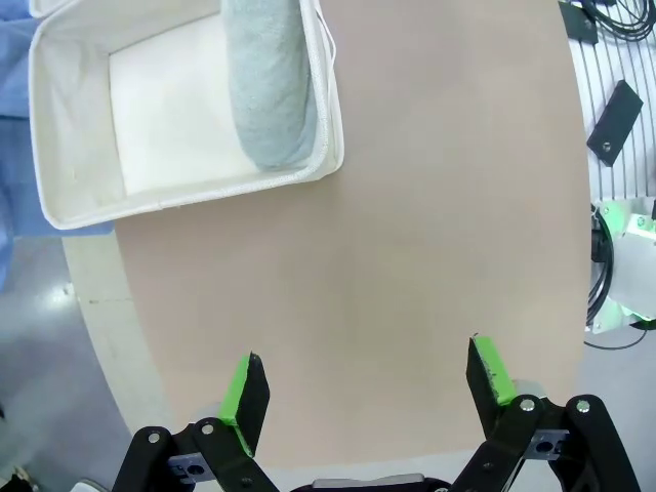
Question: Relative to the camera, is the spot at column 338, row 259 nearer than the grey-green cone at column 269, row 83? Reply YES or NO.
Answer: NO

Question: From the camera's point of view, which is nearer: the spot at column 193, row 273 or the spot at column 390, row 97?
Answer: the spot at column 390, row 97

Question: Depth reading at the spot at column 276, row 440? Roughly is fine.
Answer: 48 cm

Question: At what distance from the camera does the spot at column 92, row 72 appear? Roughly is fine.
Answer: 35 cm

